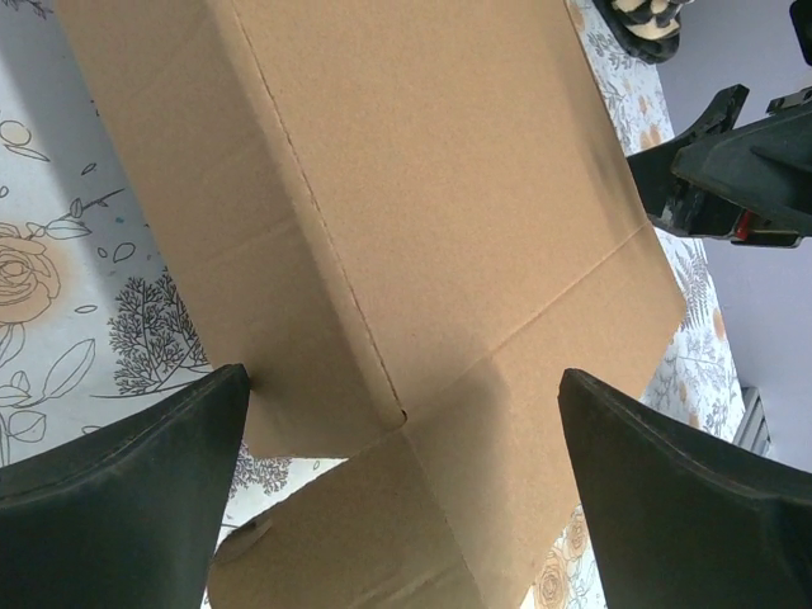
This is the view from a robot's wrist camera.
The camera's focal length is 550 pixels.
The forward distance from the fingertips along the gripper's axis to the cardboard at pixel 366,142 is 42 mm.
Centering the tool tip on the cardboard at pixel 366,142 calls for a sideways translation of 11 mm to the left.
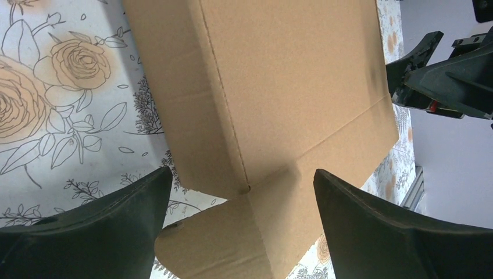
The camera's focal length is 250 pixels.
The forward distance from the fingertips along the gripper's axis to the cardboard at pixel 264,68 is 42 mm.
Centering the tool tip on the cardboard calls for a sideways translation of 11 mm to the right.
